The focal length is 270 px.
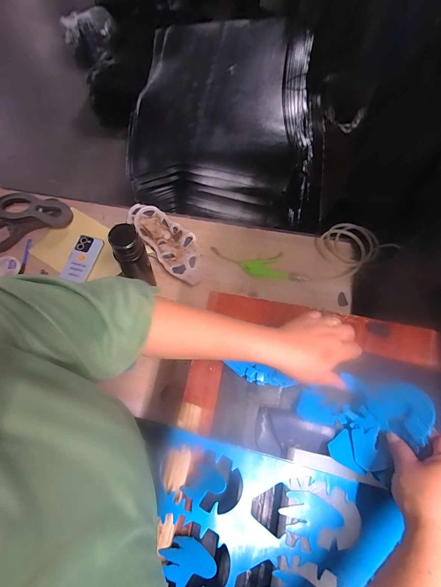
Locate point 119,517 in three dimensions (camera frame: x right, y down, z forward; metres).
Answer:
(-0.084, 0.186, 0.190)

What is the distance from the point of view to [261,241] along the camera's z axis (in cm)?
87.4

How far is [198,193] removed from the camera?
103.2 centimetres

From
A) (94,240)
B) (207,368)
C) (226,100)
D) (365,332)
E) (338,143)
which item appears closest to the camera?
(207,368)

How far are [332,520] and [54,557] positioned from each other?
0.313m

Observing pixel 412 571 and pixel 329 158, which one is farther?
pixel 329 158

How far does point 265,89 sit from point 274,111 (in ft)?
0.402

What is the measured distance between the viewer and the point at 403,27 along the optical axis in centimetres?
145.2

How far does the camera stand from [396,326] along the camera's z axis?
0.480 m

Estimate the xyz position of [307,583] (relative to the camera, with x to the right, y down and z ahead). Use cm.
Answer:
(9.8, 33.3, 27.8)

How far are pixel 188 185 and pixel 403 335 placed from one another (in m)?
0.811

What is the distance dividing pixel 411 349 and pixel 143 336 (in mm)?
417

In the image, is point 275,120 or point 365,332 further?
point 275,120

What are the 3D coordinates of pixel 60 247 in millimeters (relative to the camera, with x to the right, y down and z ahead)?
(-519, -138, 850)

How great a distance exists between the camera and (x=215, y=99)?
107.5 cm

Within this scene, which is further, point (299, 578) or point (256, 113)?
point (256, 113)

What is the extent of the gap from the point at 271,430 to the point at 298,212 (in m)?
0.892

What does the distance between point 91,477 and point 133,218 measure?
78.2 cm

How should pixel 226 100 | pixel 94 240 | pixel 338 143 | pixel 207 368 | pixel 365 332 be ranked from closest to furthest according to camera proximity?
pixel 207 368
pixel 365 332
pixel 94 240
pixel 226 100
pixel 338 143

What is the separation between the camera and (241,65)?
123.2 cm

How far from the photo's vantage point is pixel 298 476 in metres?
0.328

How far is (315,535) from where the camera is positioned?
0.299 meters

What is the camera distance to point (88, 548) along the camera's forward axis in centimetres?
15.8
